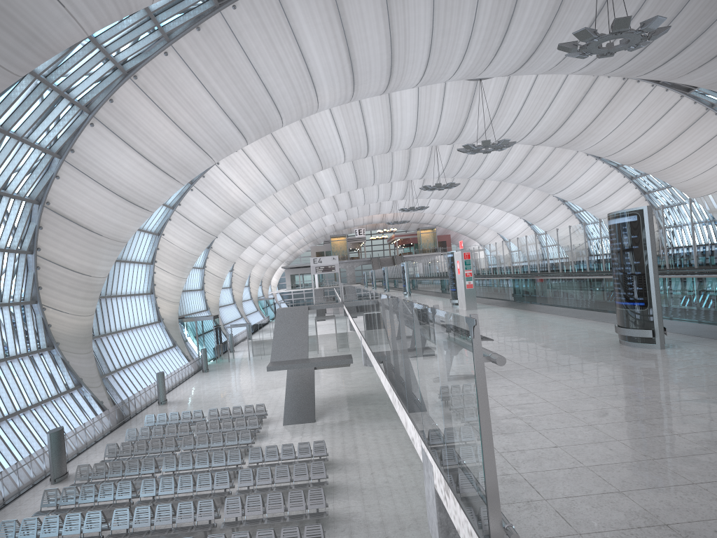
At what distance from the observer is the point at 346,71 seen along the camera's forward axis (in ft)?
98.0

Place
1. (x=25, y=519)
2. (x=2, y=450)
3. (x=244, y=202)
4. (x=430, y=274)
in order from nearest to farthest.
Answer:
(x=25, y=519) → (x=2, y=450) → (x=430, y=274) → (x=244, y=202)

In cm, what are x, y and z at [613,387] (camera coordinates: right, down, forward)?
(248, 115, 604)

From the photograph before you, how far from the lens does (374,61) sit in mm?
29673

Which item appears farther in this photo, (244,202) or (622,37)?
(244,202)

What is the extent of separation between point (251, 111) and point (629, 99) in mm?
29777

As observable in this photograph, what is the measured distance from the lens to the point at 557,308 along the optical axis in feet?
47.5

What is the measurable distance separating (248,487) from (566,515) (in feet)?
56.1

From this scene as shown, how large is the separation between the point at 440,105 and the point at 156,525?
1417 inches

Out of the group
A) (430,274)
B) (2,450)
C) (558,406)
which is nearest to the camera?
(558,406)

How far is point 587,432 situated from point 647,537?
1796 mm

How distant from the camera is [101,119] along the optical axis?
1019 inches

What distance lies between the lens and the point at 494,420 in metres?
5.14

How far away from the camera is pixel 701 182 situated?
50812 millimetres

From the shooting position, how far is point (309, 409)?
28720mm

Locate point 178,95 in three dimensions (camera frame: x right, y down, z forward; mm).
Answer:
(-7765, -7463, 26741)

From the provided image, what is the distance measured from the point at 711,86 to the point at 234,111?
2765cm

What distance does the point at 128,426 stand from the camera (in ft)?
99.2

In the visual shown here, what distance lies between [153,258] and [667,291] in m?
41.4

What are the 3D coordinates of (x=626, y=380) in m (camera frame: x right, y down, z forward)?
(2.71, 1.13, 6.29)

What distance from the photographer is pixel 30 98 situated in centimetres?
2160

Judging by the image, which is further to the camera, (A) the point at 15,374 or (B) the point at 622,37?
(A) the point at 15,374

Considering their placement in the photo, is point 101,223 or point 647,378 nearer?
point 647,378
